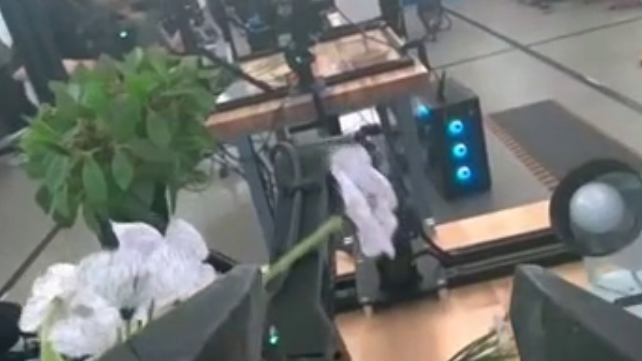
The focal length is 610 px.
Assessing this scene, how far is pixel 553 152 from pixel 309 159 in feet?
8.94

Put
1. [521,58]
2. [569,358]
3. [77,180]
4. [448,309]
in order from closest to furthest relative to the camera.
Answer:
[569,358]
[77,180]
[448,309]
[521,58]

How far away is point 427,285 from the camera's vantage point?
831 mm

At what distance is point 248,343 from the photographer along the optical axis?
87 millimetres

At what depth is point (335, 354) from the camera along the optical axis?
1.208 ft

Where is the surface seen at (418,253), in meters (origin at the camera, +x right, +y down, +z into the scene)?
(0.136, 0.102, 0.837)

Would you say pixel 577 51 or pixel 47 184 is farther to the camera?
pixel 577 51

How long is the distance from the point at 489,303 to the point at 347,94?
4.105ft

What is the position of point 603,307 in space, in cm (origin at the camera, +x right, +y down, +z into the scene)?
(3.9, 1.8, 8.2)

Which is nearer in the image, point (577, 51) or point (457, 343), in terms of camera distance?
point (457, 343)

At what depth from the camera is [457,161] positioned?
8.952ft

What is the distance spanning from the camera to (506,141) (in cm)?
321.6

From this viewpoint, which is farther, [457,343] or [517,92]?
[517,92]

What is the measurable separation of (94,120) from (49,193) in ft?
0.29

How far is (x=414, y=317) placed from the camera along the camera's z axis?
0.81m

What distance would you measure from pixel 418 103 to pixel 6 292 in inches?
88.10

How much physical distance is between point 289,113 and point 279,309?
1644 millimetres

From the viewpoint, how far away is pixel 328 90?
78.27 inches

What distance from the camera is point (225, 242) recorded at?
2.85 meters

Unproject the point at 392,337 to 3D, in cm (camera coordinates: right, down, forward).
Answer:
(9.3, 20.4, 77.8)

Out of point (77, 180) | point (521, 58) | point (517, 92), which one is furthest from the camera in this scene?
point (521, 58)

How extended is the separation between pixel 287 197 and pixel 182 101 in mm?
226

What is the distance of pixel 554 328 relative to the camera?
0.09 metres
